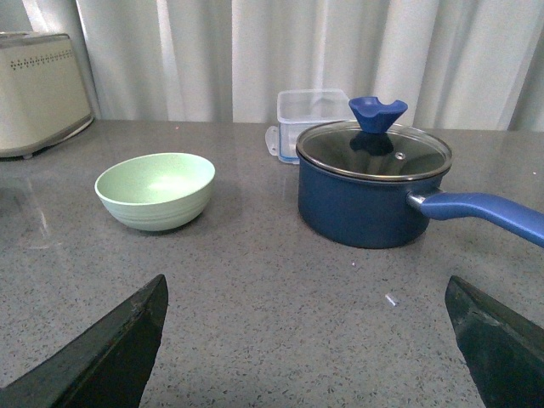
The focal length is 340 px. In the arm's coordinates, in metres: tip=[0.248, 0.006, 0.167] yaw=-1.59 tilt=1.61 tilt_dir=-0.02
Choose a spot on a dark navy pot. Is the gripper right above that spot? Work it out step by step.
Dark navy pot: pixel (371, 185)
Going straight down, the gripper lands: below the image
Gap right in the image: about 0.084 m
Gap up in the image: about 0.217 m
Image right, in the arm's axes = (cos(yaw), sin(yaw)) = (cos(-1.59), sin(-1.59)) = (-0.019, -1.000)
Image up, in the arm's axes = (-sin(yaw), cos(yaw)) = (1.000, -0.019)
Move = gap right * image right + gap up * image up = 0.084 * (-0.019, -1.000) + 0.217 * (1.000, -0.019) = (0.215, -0.088) m
Target = tip + move = (0.248, 0.006) + (0.215, -0.088) = (0.463, -0.082) m
Length of the move = sqrt(0.215^2 + (-0.088)^2) = 0.232 m
Lined up (within 0.02 m)? 0.232 >= 0.02, so no
